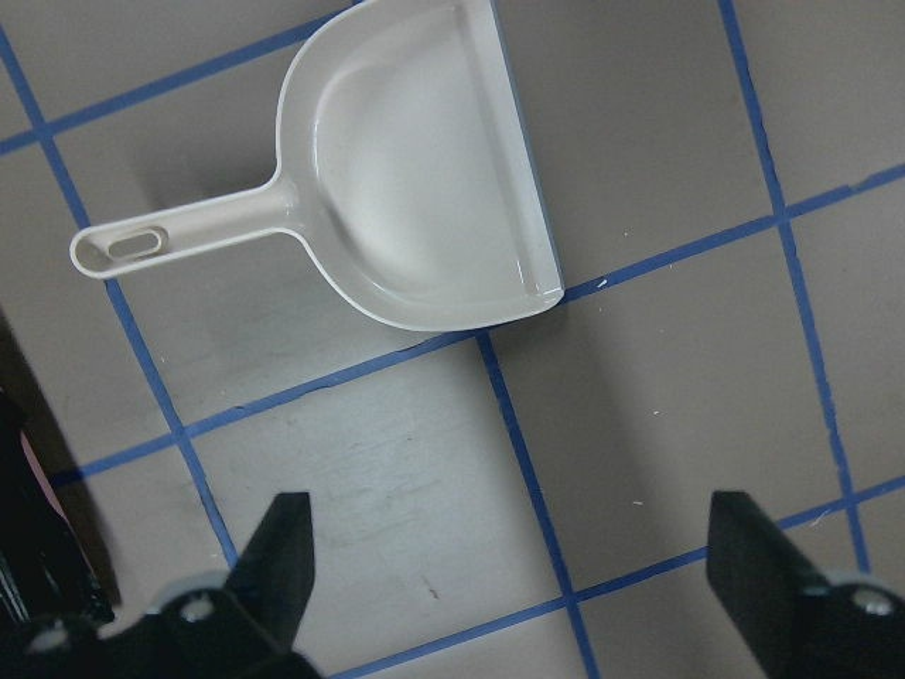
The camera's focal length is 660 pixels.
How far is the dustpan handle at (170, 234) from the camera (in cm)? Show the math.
True size ≈ 12.9 cm
Edges: (73, 259), (292, 203)
Apparent size = sqrt((292 - 73)^2 + (259 - 203)^2) = 226 px
Distance = focal length * true size / apparent size = 660 * 12.9 / 226 = 37.7 cm
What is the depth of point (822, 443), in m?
0.53
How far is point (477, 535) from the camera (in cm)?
52.5
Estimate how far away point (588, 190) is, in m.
0.48
